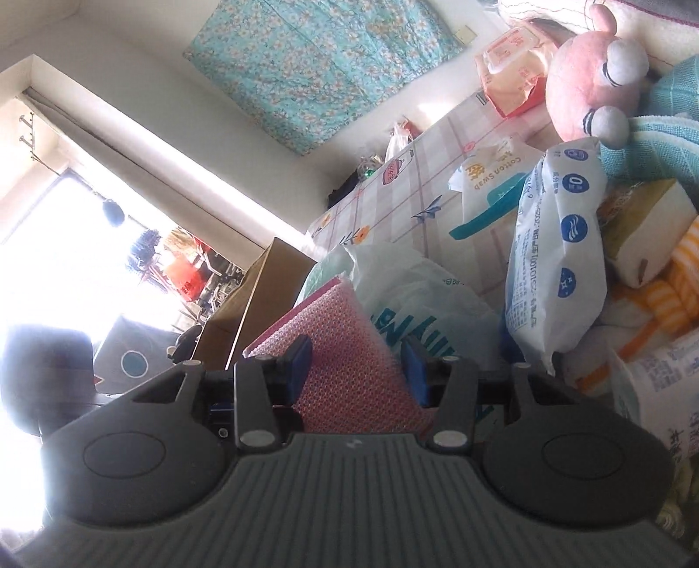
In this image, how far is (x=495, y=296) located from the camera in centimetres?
23.5

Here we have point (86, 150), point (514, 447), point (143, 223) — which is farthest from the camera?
point (143, 223)

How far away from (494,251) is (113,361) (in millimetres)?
2699

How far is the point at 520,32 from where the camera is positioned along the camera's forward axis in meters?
0.297

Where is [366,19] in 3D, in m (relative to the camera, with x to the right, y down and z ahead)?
(0.058, -1.293, 1.351)

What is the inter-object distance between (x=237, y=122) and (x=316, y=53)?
661 mm

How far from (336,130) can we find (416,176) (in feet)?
5.092

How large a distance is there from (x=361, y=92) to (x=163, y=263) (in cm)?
215.1

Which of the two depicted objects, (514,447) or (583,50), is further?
(583,50)

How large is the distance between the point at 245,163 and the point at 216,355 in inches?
56.82

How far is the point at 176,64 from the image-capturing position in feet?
5.259

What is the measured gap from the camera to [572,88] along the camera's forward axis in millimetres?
155

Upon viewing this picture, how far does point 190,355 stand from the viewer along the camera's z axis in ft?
6.636

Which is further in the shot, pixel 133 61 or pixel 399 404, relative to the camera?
pixel 133 61

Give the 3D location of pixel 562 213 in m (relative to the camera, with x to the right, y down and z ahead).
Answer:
(0.090, -0.024, 0.120)

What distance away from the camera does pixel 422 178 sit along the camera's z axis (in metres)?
0.445

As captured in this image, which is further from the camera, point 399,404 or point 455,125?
point 455,125

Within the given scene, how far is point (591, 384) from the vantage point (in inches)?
4.65

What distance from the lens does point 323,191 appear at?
2.067m

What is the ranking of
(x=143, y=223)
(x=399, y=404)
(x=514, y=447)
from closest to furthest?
1. (x=514, y=447)
2. (x=399, y=404)
3. (x=143, y=223)

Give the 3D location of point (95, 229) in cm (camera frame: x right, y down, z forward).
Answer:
(-239.1, -35.4, 230.1)

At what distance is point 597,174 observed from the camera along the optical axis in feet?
0.387
